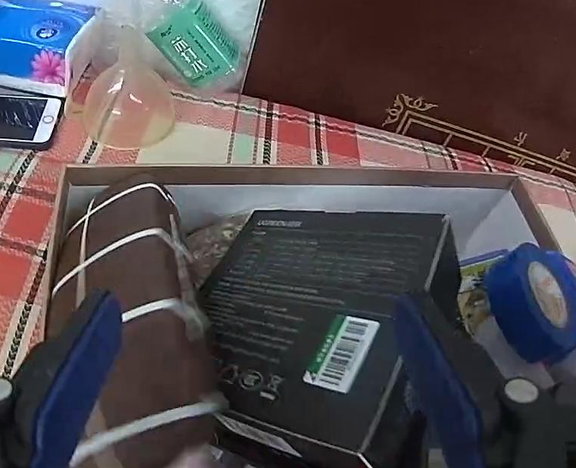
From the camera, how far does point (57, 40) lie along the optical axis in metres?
0.352

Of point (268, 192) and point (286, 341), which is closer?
point (286, 341)

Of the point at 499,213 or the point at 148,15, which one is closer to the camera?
the point at 499,213

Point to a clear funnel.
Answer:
(128,106)

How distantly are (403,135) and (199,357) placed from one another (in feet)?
1.274

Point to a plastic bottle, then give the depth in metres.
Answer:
(185,38), 0.383 metres

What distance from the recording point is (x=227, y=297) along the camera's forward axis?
191 mm

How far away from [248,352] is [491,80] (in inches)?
15.57

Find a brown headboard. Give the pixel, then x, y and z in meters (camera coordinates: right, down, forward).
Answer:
(488, 23), at (0.193, -0.193, 0.379)

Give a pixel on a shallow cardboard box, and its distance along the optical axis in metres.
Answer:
[283,182], 0.262 metres

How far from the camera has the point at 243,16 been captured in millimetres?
412

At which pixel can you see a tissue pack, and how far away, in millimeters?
(18, 45), 342 millimeters

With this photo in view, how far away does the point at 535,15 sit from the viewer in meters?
0.364

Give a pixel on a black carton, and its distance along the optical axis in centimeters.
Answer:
[321,288], 17.5 centimeters

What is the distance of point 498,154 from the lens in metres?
0.502

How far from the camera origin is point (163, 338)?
0.487ft

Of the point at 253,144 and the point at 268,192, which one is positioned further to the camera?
the point at 253,144

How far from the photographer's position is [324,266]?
0.183 meters

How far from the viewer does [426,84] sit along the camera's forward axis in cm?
44.3

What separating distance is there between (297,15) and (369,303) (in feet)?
1.067

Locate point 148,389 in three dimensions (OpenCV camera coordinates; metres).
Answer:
(-0.043, 0.050, 0.137)

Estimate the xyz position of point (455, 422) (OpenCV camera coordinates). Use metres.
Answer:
(0.031, 0.036, 0.079)

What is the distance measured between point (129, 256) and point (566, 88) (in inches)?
18.37
